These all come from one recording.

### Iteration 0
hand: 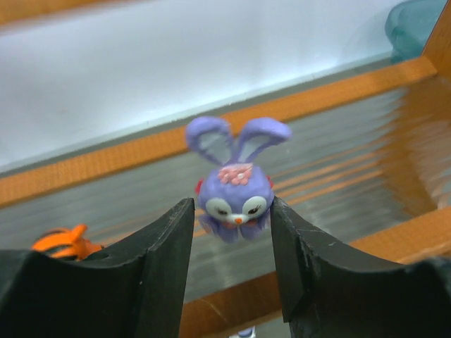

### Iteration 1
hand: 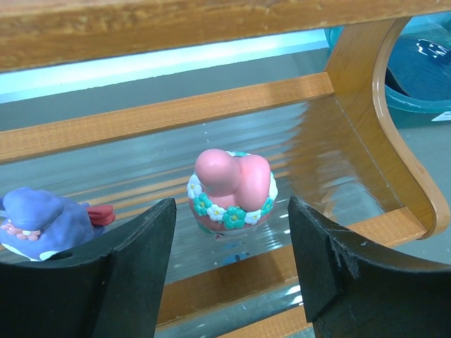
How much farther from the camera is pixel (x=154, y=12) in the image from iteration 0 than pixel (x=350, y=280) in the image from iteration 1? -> 28.9cm
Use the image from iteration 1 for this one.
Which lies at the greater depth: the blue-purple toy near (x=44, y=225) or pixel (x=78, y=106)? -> pixel (x=78, y=106)
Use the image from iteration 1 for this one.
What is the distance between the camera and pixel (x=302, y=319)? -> 26.3cm
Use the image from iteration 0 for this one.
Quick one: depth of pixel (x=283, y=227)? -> 10.9cm
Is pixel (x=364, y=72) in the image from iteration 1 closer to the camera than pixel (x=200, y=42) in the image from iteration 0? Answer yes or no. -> yes
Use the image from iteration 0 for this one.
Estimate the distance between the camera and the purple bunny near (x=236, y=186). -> 12.2cm
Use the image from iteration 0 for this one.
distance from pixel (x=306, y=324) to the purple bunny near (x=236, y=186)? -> 6.0cm
